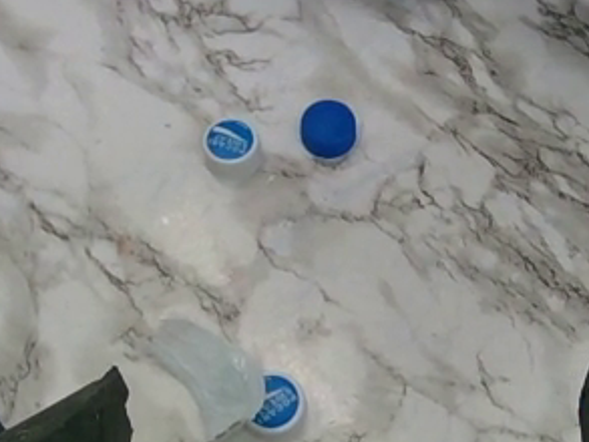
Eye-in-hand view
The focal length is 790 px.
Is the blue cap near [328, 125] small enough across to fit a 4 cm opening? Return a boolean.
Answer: true
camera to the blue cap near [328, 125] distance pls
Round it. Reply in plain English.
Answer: 42 cm or so.
